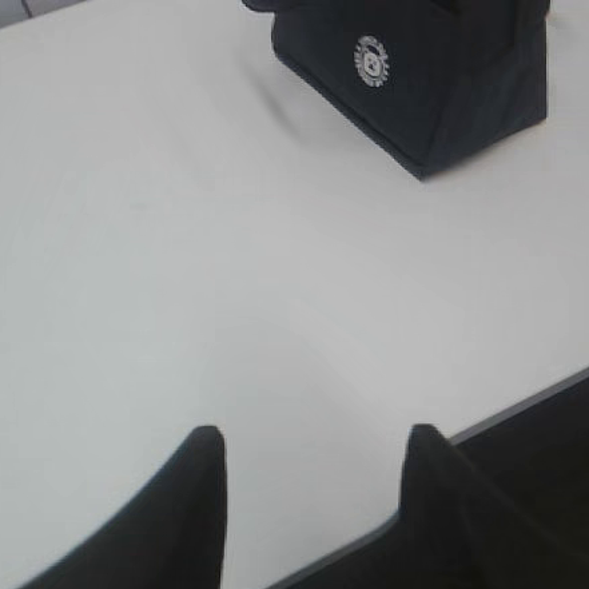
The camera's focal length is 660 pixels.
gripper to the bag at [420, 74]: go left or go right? It's right for the bag at [420, 74].
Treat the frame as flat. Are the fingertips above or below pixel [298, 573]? In the frame, the fingertips are above pixel [298, 573].
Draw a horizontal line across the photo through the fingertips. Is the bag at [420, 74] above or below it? The bag at [420, 74] appears above the fingertips in the photo.
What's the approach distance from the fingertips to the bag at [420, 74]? 36.4 centimetres in the pointing direction.
